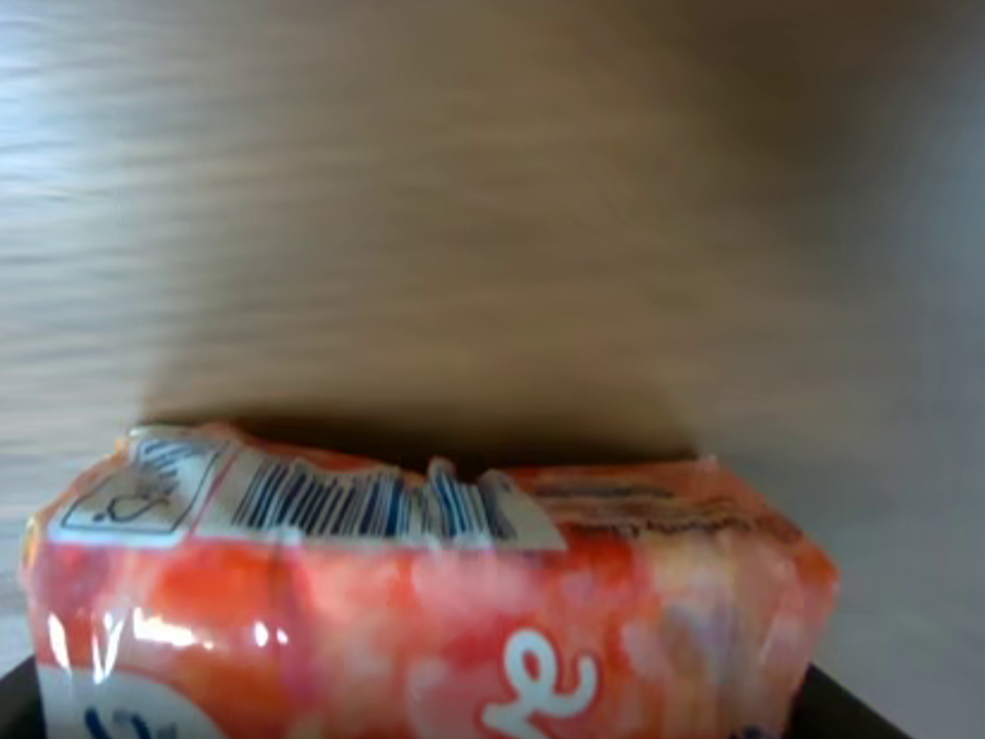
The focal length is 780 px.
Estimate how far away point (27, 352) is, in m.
0.086
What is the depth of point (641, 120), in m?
0.077
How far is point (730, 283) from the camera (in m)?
0.082
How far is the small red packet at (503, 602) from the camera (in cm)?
6.5
